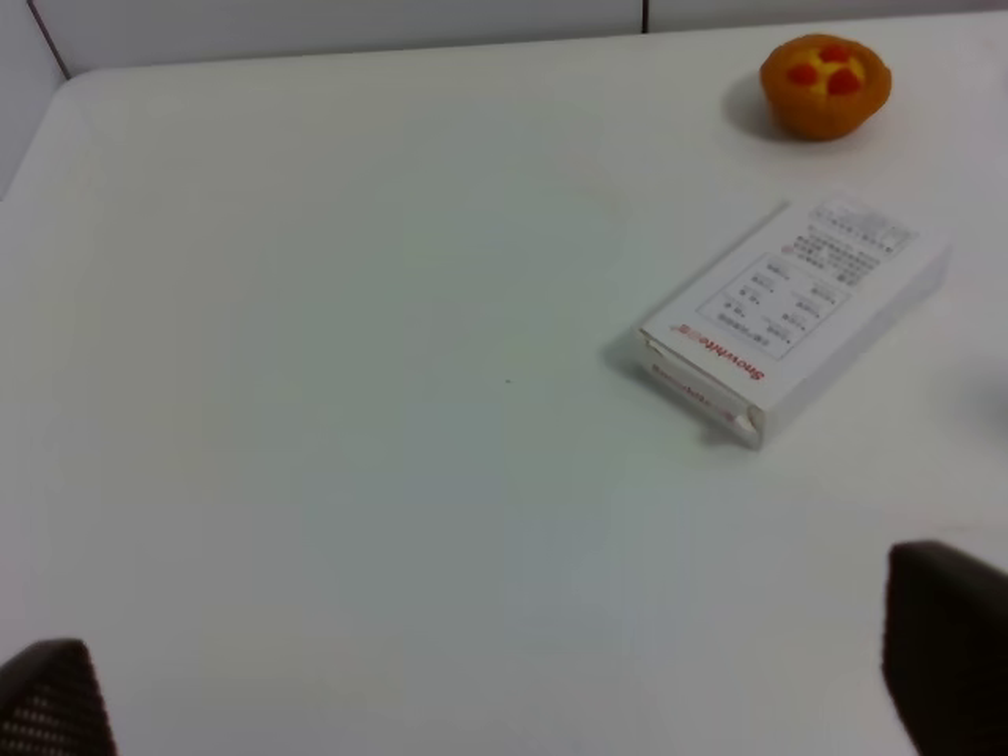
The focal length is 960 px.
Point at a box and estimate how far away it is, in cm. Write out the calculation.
Position in the image: (753, 339)
Edge pixels: (741, 243), (849, 363)
Size in pixels = √((849 - 741)² + (363 - 243)²) = 161 px
Actual size ≈ 8.0 cm
Depth = focal length × actual size / size in pixels = 960 × 8.0 / 161 = 47.7 cm
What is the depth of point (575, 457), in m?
0.455
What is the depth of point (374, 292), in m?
0.535
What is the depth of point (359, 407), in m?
0.483
